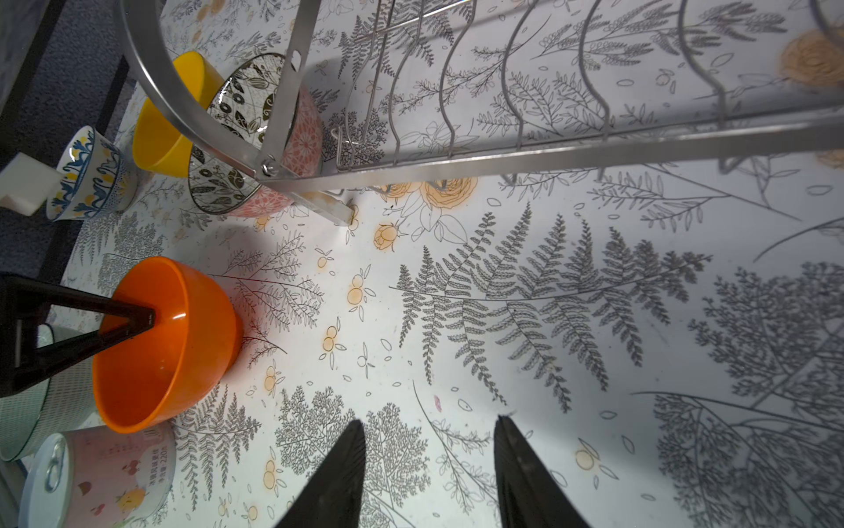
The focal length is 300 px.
Q1. What move in the gripper's own frame would carry the fingertips to the petal-patterned bowl at column 227, row 191? Give it in cm.
A1. left 16; up 3; forward 17

Q2. Quick check: fingertips to the plain orange round bowl at column 159, row 371, along the approach axis, how far? Give it in cm. Digits only.
A2. 12

Q3. What lateral offset do the fingertips have to make up to be aligned with the plain orange round bowl at column 159, row 371? Give it in cm.
A3. left 22

